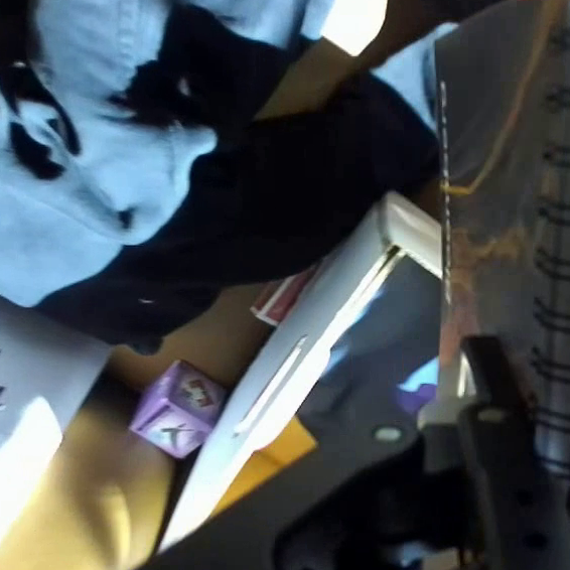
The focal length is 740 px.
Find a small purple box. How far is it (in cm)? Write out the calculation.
Position in the image: (179, 407)
Opposite edges: (157, 445), (201, 374)
Span in the image = sqrt((201 - 157)^2 + (445 - 374)^2) = 84 px
True span: about 8.3 cm
Distance = focal length * true span / span in the image = 740 * 8.3 / 84 = 73.1 cm
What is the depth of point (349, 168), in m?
0.68
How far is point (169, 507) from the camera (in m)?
0.69
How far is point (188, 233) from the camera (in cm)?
59.0
